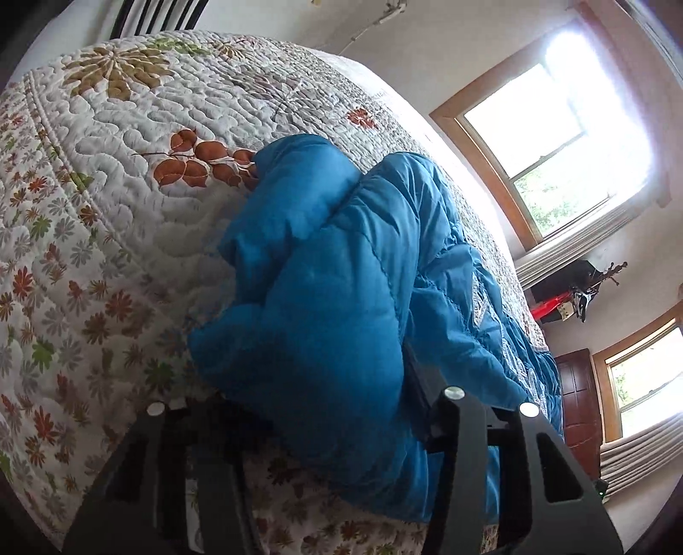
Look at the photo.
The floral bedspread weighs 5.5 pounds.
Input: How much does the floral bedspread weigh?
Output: The floral bedspread weighs 5.5 pounds.
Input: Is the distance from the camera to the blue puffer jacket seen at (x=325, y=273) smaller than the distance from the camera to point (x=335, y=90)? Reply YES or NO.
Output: YES
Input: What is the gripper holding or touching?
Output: A blue padded item, possibly a jacket
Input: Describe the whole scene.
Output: A puffy blue padded item, which looks like a folded jacket, lies on a bed covered with a quilted floral bedspread. Black gripper fingers reach in from the bottom of the view. Behind the bed are pale walls and two wood-framed windows letting in bright daylight.
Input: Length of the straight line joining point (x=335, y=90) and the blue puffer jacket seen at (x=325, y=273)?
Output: about 18.1 in
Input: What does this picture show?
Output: It shows black gripper fingers at a puffy blue padded item on a bed with a floral quilted cover, in a room with bright windows.
